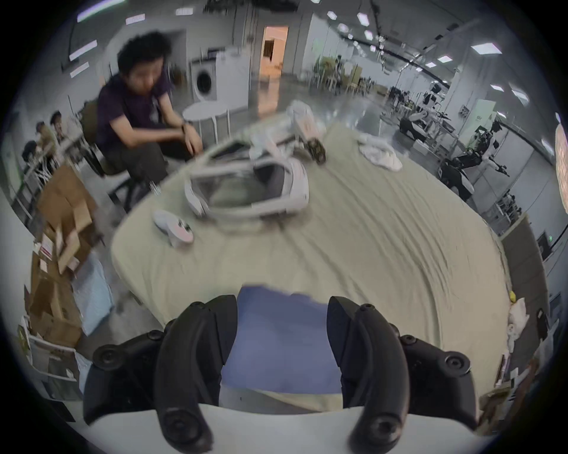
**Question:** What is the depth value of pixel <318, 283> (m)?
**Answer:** 0.332 m

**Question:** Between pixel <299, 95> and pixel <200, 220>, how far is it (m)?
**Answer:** 4.588 m

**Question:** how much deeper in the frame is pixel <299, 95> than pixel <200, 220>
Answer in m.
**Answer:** 3.046 m

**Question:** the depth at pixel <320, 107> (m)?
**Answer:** 2.942 m

